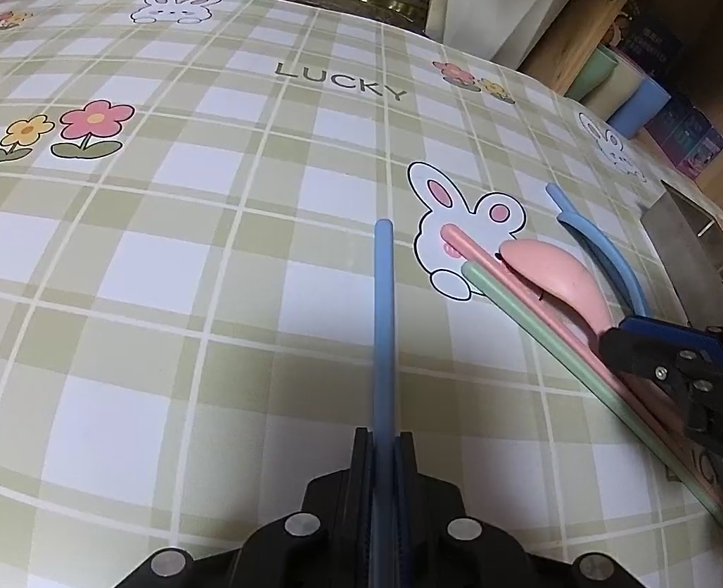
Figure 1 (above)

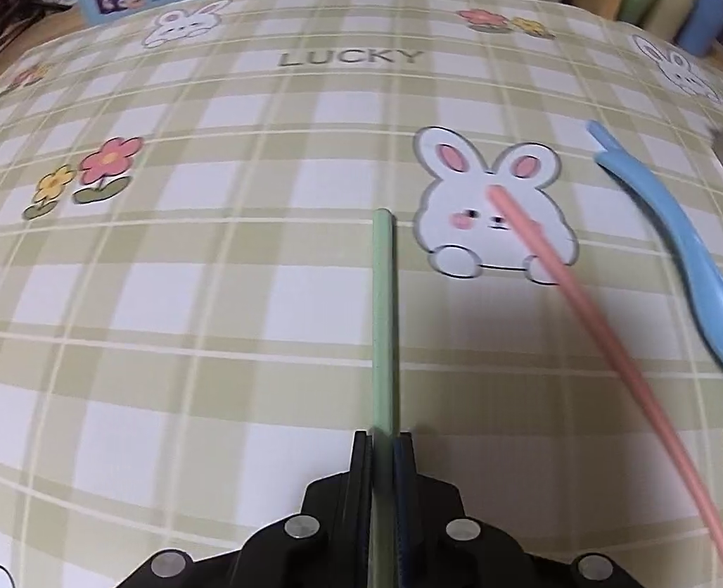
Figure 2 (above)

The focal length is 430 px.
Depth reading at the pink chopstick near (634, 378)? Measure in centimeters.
13.8
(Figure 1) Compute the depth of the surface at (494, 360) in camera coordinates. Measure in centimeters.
16.5
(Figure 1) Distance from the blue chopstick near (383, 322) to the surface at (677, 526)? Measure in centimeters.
17.2
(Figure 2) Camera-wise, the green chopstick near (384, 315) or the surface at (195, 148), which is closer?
green chopstick near (384, 315)
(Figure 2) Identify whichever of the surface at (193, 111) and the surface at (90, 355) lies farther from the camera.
surface at (193, 111)
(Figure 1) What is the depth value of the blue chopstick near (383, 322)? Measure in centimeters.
15.9
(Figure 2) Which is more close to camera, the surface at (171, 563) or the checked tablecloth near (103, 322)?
surface at (171, 563)
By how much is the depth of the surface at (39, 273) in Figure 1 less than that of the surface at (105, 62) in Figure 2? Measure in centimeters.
16.2
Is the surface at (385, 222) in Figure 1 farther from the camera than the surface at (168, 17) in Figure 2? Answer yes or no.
no
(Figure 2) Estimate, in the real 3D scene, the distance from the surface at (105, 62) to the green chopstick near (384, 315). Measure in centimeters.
34.1
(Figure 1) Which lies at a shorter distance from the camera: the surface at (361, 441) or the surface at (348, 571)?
surface at (348, 571)
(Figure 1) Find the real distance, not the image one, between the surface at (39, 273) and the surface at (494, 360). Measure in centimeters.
17.9
